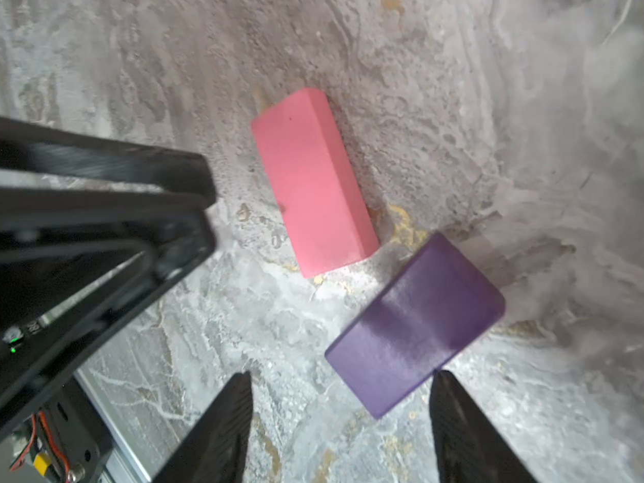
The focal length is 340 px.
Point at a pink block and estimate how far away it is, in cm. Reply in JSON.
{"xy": [297, 133], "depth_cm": 12.2}
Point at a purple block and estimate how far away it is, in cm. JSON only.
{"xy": [440, 302], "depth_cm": 10.7}
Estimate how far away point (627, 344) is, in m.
0.099
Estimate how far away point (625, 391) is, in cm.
10.1
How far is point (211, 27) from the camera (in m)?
0.152
